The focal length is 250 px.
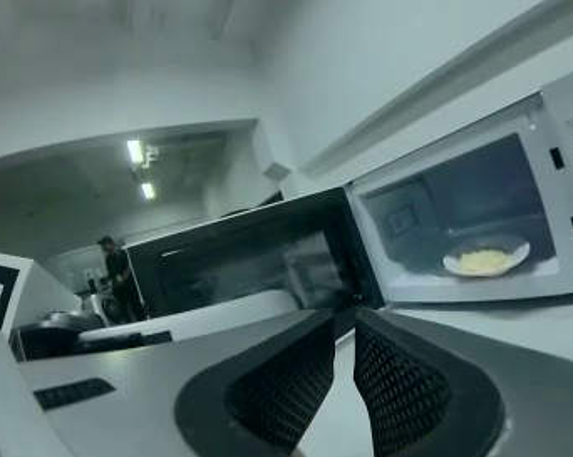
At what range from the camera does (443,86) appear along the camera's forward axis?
3.563 ft

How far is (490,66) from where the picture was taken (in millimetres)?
826

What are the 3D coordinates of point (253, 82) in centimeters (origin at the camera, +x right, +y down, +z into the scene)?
(-40.2, -153.2, 247.3)

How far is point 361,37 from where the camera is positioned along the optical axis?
51.30 inches

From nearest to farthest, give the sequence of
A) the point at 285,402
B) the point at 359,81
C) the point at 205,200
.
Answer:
1. the point at 285,402
2. the point at 359,81
3. the point at 205,200

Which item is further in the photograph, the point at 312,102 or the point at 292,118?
the point at 292,118

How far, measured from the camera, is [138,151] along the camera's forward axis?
372.0 centimetres

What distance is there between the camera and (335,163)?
212.3cm

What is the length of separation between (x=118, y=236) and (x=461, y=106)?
16.670ft

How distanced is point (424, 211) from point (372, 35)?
134.4 cm

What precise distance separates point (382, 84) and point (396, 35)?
307 mm

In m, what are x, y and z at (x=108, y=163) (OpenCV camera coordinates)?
(-3.048, -0.980, 3.937)

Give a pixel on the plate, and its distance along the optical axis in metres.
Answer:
[486, 255], 0.289 metres

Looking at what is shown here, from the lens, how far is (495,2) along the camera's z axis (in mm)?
596

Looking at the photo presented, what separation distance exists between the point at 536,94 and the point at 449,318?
1.065 ft

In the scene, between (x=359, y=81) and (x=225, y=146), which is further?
(x=225, y=146)

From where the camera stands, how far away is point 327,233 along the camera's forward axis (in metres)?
0.430

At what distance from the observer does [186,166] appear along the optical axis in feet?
14.862
